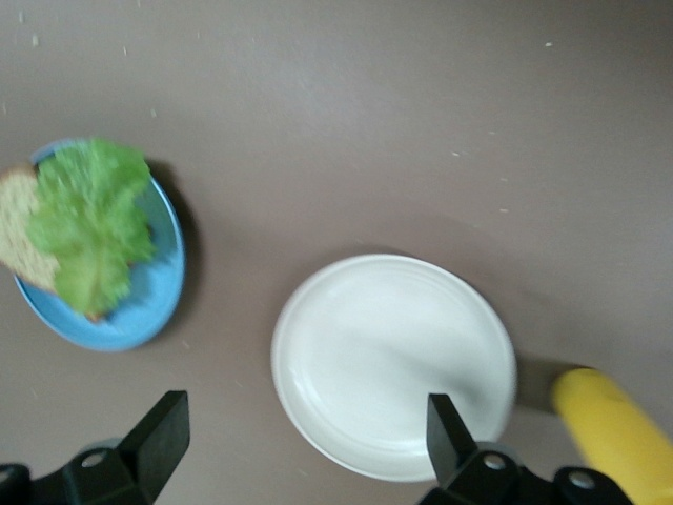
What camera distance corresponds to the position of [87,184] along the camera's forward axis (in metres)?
0.340

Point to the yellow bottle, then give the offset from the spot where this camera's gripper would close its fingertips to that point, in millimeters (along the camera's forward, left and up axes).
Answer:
[615,431], offset (91, -186, -53)

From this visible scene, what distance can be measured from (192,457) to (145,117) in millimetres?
341

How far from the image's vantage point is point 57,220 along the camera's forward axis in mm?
347

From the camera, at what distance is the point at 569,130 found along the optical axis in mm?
297

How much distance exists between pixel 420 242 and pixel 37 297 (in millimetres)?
384

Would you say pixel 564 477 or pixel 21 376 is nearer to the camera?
pixel 564 477

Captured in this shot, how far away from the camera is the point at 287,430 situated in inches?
15.40

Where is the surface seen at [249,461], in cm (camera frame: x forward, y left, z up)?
(40.6, 9.0, -20.8)

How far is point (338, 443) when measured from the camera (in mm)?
359

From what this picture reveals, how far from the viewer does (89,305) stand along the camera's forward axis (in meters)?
0.371

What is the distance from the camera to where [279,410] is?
0.390 meters

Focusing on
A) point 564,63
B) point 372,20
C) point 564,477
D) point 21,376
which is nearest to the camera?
point 564,477

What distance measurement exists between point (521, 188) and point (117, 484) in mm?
307

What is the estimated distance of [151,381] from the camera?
0.415 meters

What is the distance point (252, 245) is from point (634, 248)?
0.305 m

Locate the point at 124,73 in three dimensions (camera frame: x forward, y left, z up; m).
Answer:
(0.367, 0.195, 0.165)

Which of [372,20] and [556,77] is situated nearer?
[556,77]
